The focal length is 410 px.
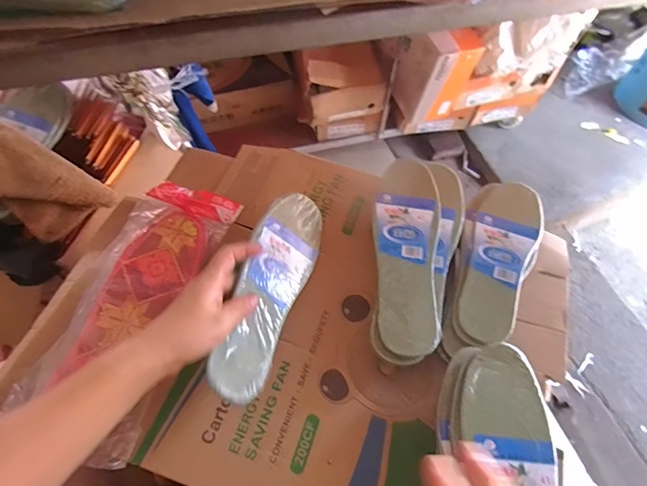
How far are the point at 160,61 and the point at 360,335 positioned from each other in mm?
329

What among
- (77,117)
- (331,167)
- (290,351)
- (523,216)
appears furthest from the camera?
(77,117)

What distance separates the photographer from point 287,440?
399mm

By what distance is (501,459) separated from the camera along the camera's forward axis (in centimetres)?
34.2

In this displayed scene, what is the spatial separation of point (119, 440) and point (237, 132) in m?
0.83

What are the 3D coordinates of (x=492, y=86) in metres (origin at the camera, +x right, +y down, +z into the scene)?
(0.399, -0.370, 0.973)

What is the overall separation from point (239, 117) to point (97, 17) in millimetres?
778

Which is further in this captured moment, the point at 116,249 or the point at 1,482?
the point at 116,249

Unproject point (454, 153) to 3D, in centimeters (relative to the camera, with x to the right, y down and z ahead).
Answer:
(40.5, -27.5, 127.3)

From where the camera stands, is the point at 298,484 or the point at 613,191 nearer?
the point at 298,484

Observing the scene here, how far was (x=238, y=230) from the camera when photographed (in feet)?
1.66

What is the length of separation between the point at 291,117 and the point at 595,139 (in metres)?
0.99

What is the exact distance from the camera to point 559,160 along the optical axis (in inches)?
49.69

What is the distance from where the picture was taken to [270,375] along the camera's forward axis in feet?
1.40

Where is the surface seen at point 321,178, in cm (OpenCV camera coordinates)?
(-0.3, -8.9, 56.7)

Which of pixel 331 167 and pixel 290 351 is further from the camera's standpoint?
pixel 331 167

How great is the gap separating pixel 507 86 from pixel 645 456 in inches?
35.24

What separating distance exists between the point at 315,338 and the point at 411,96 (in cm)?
71.5

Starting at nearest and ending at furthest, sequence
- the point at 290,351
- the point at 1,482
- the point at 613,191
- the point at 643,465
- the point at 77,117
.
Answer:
the point at 1,482, the point at 290,351, the point at 77,117, the point at 643,465, the point at 613,191

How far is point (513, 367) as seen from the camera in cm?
38.3

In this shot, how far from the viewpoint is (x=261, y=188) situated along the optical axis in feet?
1.82

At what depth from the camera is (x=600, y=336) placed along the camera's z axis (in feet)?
3.45

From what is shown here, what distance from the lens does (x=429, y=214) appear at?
49.6 centimetres
